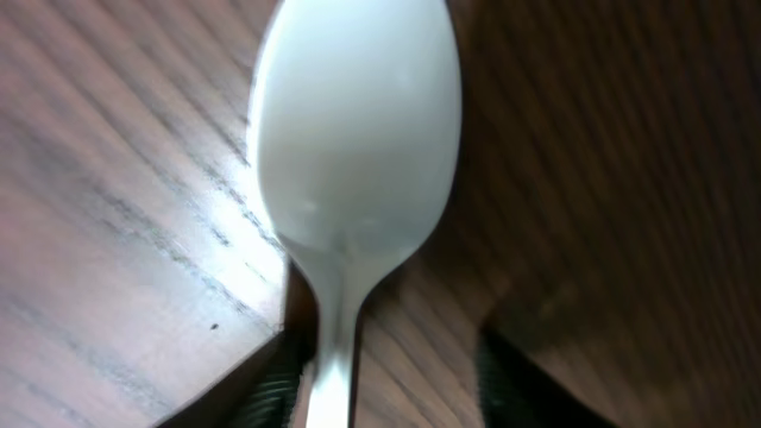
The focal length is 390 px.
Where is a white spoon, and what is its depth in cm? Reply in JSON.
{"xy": [354, 128], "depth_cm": 6.7}
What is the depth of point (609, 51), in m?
0.068
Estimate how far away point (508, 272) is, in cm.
8.8
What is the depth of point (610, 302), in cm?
9.2
